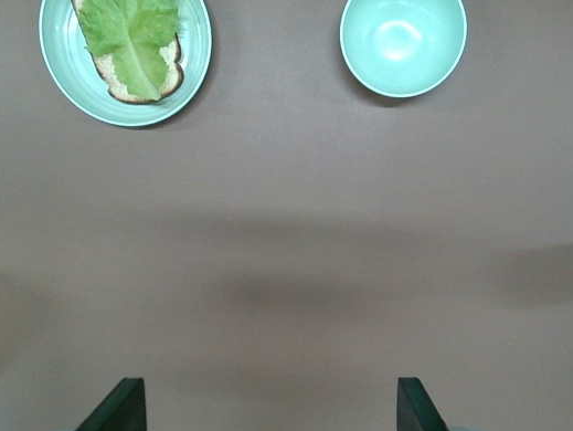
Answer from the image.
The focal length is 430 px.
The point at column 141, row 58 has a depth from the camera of 19.5 inches.
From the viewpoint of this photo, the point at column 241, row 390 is 23.6 inches away.
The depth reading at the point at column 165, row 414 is 24.1 inches.
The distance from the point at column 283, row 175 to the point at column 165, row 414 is 15.2 inches.
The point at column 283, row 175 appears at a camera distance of 21.5 inches.
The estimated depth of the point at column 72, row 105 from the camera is 21.4 inches.
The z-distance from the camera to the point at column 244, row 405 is 23.8 inches.
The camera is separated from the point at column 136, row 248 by 22.5 inches.
